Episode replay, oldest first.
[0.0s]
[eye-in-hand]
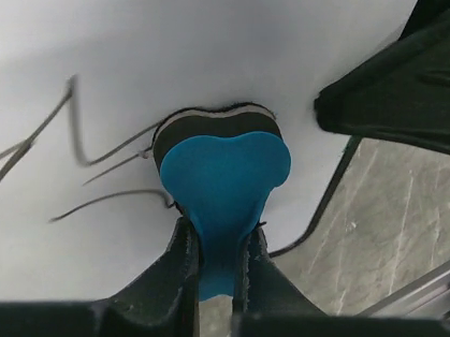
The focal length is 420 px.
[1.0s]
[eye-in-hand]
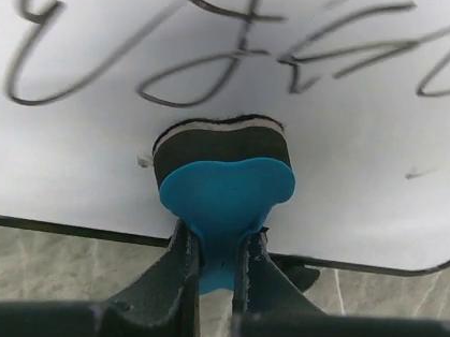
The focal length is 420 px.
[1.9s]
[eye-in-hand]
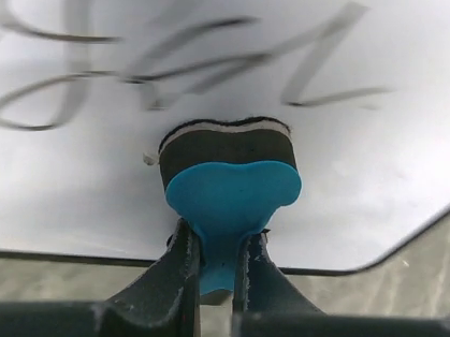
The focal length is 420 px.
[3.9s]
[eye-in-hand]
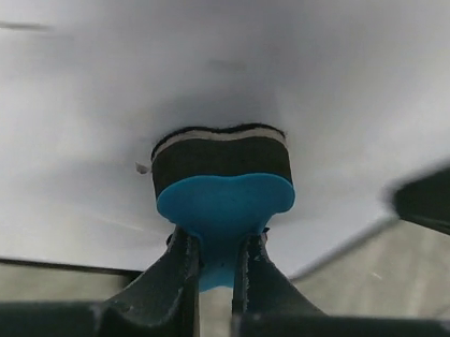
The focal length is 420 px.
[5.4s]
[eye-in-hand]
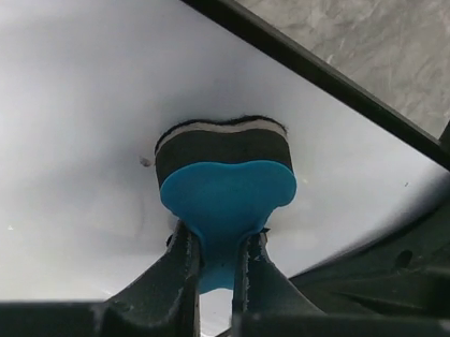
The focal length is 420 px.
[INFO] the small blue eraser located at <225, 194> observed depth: 12 cm
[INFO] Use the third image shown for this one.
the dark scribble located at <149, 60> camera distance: 10 cm
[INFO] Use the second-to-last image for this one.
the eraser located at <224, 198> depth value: 12 cm
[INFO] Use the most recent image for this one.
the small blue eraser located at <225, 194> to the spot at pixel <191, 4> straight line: 5 cm
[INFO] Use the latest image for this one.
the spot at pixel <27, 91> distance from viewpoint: 11 cm
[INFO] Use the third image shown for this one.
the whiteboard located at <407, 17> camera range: 10 cm
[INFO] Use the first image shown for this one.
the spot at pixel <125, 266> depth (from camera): 17 cm
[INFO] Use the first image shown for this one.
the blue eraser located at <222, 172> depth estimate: 12 cm
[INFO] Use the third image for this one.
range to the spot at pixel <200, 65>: 11 cm
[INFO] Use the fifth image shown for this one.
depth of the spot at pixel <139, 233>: 16 cm
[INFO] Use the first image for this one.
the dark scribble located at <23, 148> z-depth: 12 cm
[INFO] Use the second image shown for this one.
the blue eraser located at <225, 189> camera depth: 12 cm
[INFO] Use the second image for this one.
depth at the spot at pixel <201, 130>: 12 cm
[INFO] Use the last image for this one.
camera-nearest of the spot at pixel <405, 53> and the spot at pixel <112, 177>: the spot at pixel <112, 177>
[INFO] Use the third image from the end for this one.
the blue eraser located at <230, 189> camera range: 12 cm
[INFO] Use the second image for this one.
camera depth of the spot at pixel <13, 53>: 10 cm
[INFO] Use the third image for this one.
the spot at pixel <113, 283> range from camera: 21 cm
